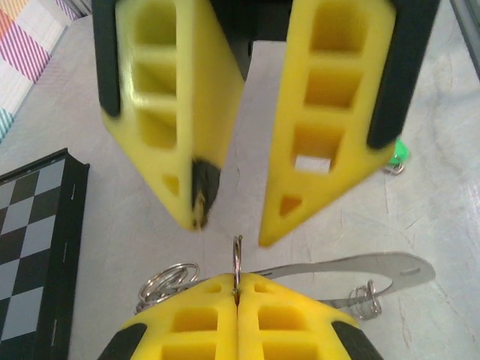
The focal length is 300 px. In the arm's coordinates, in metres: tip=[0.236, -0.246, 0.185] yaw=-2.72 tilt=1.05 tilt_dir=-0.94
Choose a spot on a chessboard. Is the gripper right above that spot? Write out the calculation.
Chessboard: at (42, 194)
Going straight down, the gripper lands at: (312, 333)
Error right in the picture ≈ -0.293 m
Error up in the picture ≈ 0.156 m
Picture right, in the arm's axes = (cos(yaw), sin(yaw)) = (cos(-2.72), sin(-2.72)) = (-0.912, -0.409)
Picture up, in the arm's axes = (-sin(yaw), cos(yaw)) = (0.409, -0.912)
Move = error right × picture right + error up × picture up = -0.293 × (-0.912, -0.409) + 0.156 × (0.409, -0.912) = (0.331, -0.022) m
New position = tip + move = (0.236, -0.246) + (0.331, -0.022) = (0.567, -0.268) m
Length of the move = √(0.331² + (-0.022)²) = 0.332 m
Lined up (within 0.02 m)? 0.332 ≥ 0.02, so no
